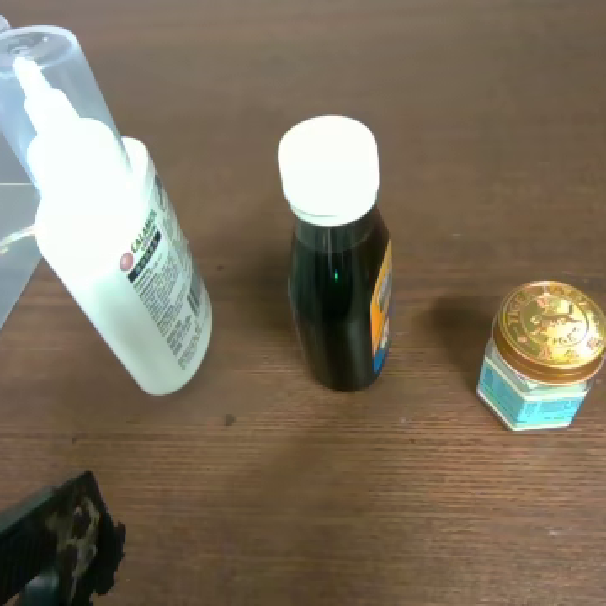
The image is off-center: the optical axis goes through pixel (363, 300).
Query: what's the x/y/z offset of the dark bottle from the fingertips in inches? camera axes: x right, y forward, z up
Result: (-0.4, 2.6, 2.9)
